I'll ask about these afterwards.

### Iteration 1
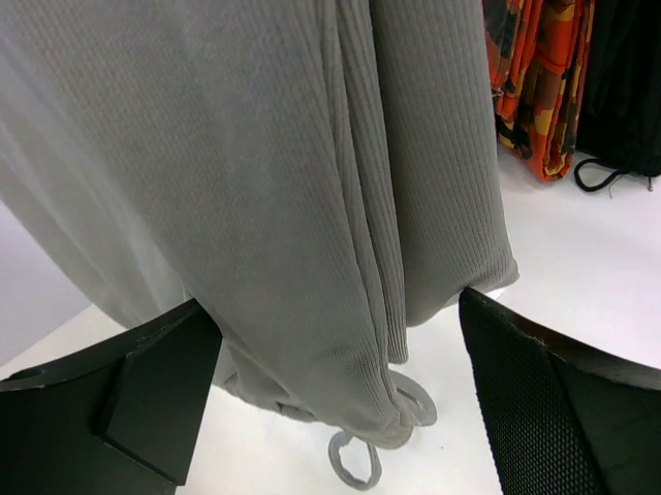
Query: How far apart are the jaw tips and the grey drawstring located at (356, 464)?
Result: 24.2 centimeters
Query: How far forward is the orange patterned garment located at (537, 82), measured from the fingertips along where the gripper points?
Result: 28.7 centimeters
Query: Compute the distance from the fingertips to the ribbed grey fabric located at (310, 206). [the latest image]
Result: 5.9 centimeters
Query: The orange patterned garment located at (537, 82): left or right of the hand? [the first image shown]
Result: Right

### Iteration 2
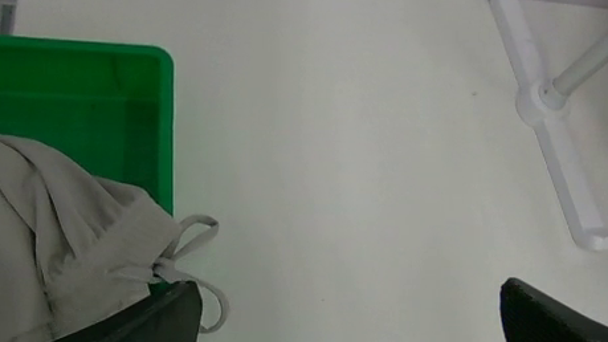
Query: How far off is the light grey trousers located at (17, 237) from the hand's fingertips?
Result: 26.3 centimeters
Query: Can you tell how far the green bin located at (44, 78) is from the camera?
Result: 44.2 centimeters
